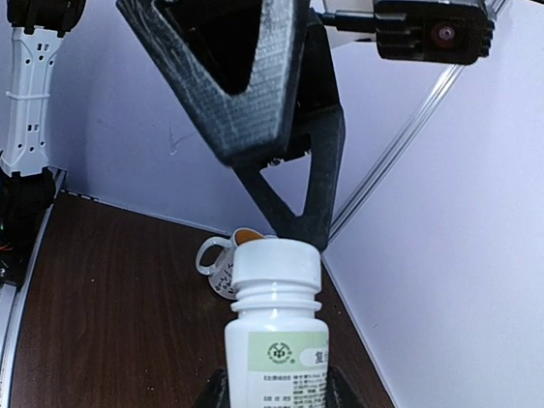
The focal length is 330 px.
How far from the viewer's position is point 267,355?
0.235 feet

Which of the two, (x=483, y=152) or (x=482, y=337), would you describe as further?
(x=483, y=152)

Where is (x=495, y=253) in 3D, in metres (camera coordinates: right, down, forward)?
(0.454, 0.101, 0.558)

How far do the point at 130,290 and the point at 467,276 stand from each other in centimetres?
65.5

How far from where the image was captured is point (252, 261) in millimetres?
84

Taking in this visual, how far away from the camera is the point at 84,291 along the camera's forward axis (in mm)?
449

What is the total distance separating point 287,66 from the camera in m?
0.069

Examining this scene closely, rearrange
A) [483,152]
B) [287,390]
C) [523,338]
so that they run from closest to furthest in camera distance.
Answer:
[287,390], [523,338], [483,152]

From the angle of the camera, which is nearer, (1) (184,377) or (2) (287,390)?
(2) (287,390)

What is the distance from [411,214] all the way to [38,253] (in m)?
0.799

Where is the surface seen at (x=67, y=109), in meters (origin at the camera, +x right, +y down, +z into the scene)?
(-0.406, -0.188, 0.547)

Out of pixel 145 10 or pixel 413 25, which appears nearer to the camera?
pixel 145 10

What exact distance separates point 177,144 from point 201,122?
636 mm

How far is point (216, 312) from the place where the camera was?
0.573 meters

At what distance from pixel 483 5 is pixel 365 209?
81.7 centimetres

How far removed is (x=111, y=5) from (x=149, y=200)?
1.434 ft

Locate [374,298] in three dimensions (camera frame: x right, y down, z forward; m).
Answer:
(0.256, 0.236, 0.775)

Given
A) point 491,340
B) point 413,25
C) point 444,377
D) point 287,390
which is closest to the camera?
point 287,390

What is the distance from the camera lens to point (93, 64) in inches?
20.25

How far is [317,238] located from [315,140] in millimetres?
50

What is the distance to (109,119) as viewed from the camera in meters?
0.591

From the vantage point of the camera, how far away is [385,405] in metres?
0.585

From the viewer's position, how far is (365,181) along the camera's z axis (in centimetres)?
88.6
